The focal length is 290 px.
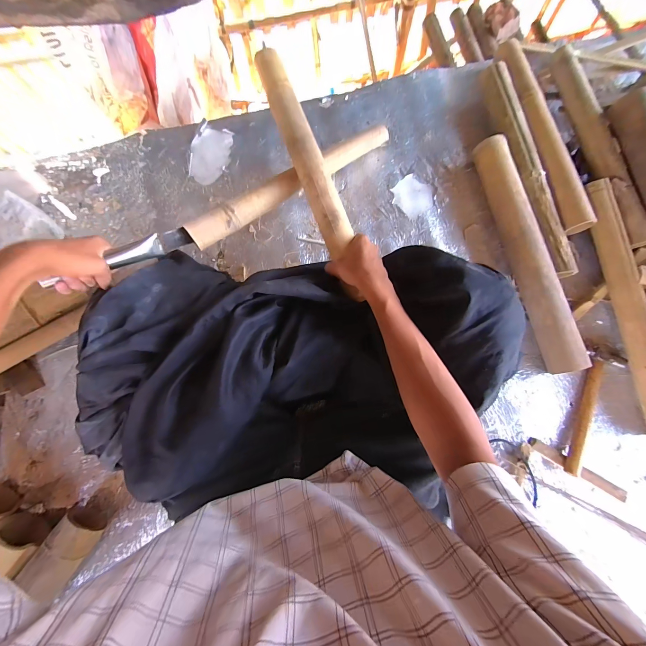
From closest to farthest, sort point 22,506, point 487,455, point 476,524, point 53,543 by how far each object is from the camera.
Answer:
point 476,524
point 487,455
point 53,543
point 22,506

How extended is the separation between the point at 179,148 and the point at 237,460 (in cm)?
74.9

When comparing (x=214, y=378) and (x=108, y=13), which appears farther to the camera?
(x=108, y=13)

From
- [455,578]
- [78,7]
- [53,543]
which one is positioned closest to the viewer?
[455,578]

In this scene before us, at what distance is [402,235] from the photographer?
0.664 meters

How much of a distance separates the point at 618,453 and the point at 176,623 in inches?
29.89

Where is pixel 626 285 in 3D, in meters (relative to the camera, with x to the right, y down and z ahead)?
(0.599, -0.073, 0.563)

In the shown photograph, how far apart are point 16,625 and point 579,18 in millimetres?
2258

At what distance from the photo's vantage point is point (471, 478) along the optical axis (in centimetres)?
29.9

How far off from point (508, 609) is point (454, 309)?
316mm

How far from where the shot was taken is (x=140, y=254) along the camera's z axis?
1.616 ft

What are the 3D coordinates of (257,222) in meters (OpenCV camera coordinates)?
(-0.156, -0.240, 0.680)

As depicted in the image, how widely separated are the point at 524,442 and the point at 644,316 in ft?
1.082

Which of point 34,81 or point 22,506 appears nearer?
point 22,506

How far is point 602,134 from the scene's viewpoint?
61.2 centimetres

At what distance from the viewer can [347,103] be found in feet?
2.428

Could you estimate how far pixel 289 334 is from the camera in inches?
18.91

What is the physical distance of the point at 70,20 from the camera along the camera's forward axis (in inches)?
32.26

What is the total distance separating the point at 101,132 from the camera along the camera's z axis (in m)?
1.393

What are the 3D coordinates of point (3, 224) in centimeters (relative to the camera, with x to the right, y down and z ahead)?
(-66.2, -20.3, 59.1)

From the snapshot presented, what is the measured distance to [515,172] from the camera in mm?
609

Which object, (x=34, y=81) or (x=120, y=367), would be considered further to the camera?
(x=34, y=81)

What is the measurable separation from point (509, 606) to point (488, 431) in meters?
0.416
